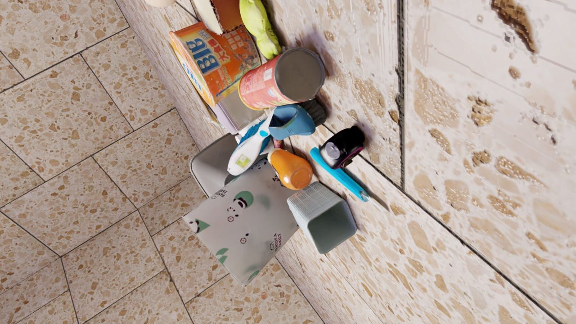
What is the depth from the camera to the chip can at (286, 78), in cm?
61.5
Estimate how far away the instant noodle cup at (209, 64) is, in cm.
74.3
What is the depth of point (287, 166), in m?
0.837
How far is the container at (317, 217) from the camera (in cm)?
81.4
